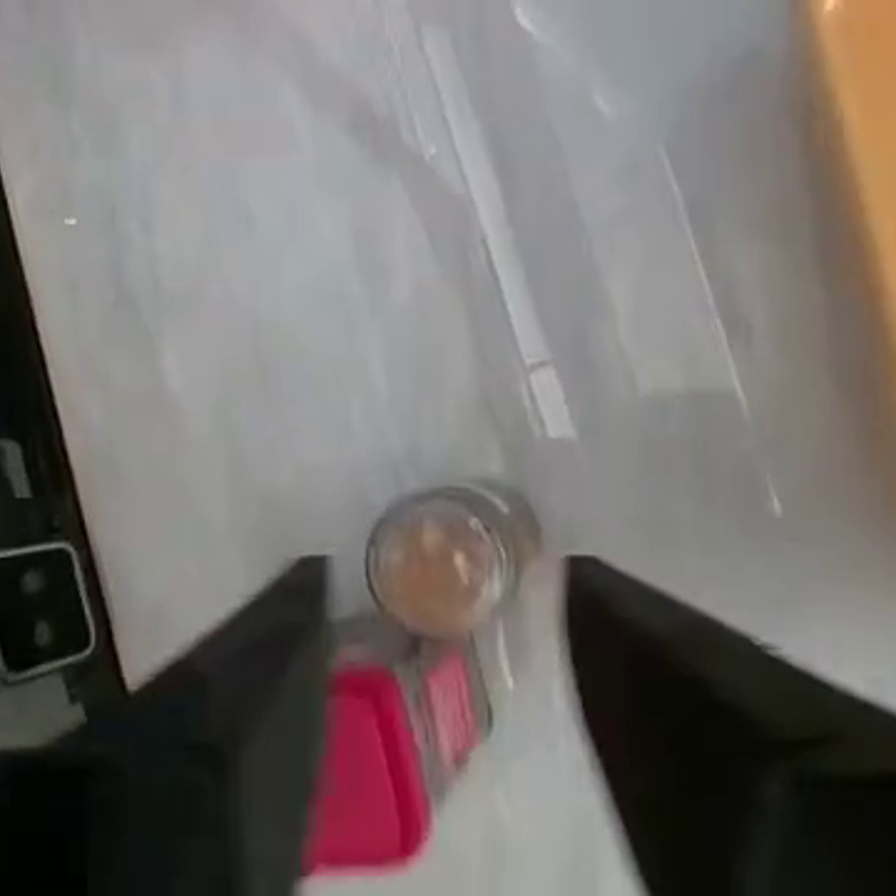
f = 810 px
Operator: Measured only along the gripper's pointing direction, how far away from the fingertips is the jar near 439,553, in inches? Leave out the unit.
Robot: 3.4
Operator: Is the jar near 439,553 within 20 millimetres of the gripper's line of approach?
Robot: Nope.
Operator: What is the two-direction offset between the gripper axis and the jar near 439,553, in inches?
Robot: 0.2 to the right; 1.6 down
